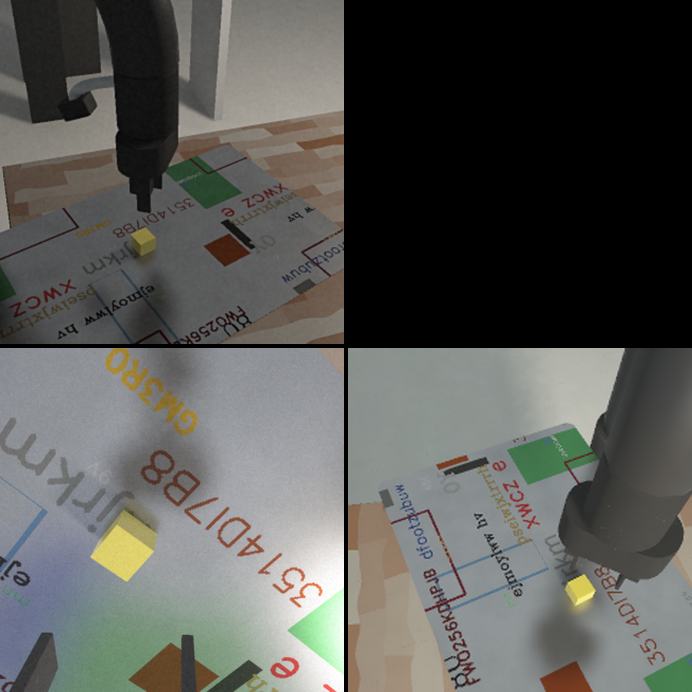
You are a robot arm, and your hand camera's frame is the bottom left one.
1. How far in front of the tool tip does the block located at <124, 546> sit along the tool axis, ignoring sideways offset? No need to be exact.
It's 58 mm.
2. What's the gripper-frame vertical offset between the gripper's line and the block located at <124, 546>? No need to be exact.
Approximately 14 mm up.
